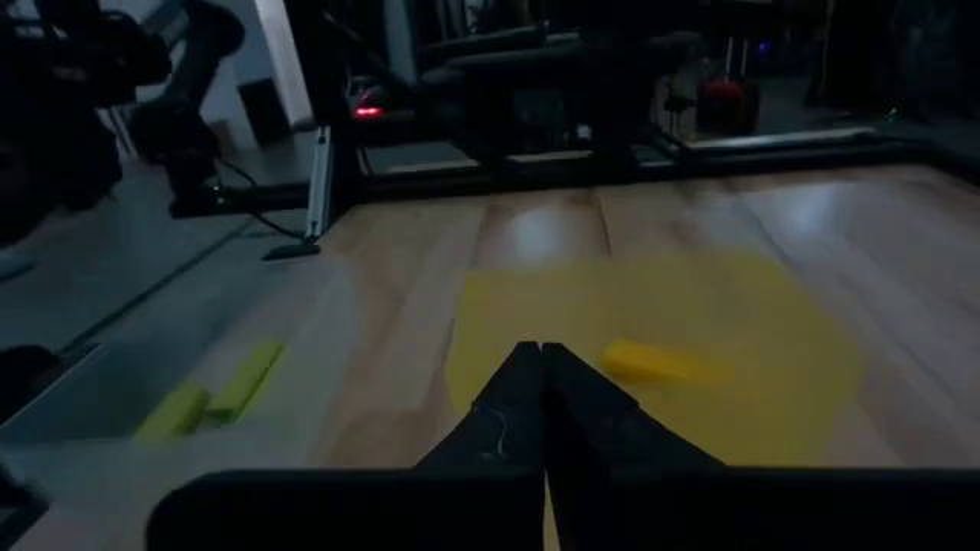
the yellow block located at (172, 421) end-to-end length (inches): 1.7
camera-to-lime green block located at (230, 403) distance (inches): 12.7
the yellow block located at (172, 421) distance from lens (inches): 11.7
